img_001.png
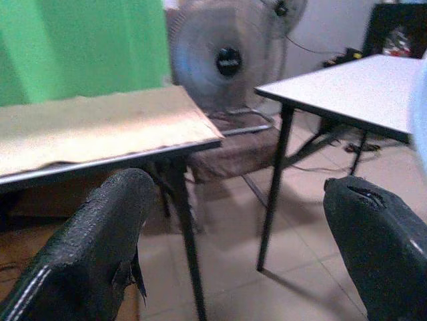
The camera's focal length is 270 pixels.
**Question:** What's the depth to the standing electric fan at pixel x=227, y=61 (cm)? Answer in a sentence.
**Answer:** The distance from the camera to the standing electric fan at pixel x=227, y=61 comes out to 96.2 cm.

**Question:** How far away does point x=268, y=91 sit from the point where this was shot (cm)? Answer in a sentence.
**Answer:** The camera is separated from point x=268, y=91 by 64.6 cm.

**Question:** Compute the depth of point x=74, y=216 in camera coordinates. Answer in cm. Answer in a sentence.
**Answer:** In this image, the depth of point x=74, y=216 is roughly 6.8 cm.

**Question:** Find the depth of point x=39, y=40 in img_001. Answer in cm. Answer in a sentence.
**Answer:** In camera coordinates, point x=39, y=40 in img_001 has a depth of 55.3 cm.

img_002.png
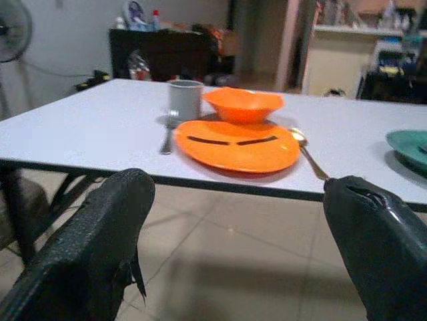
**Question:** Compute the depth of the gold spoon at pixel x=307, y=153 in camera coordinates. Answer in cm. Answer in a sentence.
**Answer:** The distance from the camera to the gold spoon at pixel x=307, y=153 is 48.4 cm.

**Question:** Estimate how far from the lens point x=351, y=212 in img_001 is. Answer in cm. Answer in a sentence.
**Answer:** Point x=351, y=212 in img_001 appears at a camera distance of 8.2 cm.

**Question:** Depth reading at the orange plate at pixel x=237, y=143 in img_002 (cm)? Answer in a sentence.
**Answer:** The image puts the orange plate at pixel x=237, y=143 in img_002 at a depth of 49.3 cm.

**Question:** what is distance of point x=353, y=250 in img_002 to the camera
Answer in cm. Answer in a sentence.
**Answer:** The distance from the camera to point x=353, y=250 in img_002 is 7.9 cm.

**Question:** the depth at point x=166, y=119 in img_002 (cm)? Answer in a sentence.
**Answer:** Measured from the camera, point x=166, y=119 in img_002 is 59.9 cm away.

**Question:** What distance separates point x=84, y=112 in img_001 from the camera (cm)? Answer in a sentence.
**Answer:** The camera is separated from point x=84, y=112 in img_001 by 55.1 cm.

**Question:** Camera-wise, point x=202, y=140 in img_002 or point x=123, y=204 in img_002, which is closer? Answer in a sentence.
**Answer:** From the camera's viewpoint, the closer of point x=202, y=140 in img_002 and point x=123, y=204 in img_002 is point x=123, y=204 in img_002.

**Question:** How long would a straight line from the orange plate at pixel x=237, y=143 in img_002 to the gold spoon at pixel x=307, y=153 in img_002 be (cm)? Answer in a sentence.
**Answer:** The distance separating the orange plate at pixel x=237, y=143 in img_002 and the gold spoon at pixel x=307, y=153 in img_002 is roughly 12.6 cm.

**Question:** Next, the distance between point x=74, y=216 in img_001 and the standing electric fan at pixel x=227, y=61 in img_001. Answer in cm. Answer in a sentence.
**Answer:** Going straight from point x=74, y=216 in img_001 to the standing electric fan at pixel x=227, y=61 in img_001 covers 97.1 cm.

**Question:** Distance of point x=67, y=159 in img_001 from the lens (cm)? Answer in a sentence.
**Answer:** Point x=67, y=159 in img_001 is at a depth of 38.3 cm.

